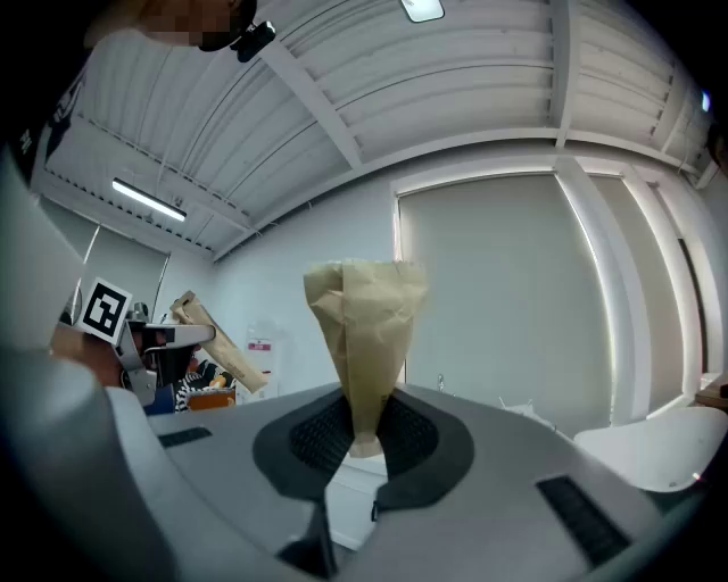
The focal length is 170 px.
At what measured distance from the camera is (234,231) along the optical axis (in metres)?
2.659

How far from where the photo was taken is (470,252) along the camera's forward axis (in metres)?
1.180

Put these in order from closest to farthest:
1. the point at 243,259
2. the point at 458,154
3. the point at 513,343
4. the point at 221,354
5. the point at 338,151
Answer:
the point at 221,354
the point at 513,343
the point at 458,154
the point at 338,151
the point at 243,259

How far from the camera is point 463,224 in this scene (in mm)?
1257

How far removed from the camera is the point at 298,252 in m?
1.865

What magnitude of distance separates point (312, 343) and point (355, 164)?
1.745m

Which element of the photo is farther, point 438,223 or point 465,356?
point 438,223

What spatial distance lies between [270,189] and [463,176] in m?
2.278

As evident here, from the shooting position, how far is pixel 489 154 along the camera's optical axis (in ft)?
3.630

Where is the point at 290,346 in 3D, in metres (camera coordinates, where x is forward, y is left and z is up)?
(1.549, 0.727, -0.536)

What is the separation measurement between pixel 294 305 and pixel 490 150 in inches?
96.16

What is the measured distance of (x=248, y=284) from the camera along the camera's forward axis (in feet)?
7.448

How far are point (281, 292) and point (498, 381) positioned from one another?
2117mm

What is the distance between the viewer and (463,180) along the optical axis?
4.355 ft

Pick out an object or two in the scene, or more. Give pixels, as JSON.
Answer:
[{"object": "crumpled brown paper wrap", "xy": [365, 340]}]

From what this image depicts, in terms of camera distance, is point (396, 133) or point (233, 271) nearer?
point (396, 133)

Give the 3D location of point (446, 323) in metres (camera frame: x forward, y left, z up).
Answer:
(1.129, -0.567, -0.227)

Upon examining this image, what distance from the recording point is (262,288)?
2.047 meters
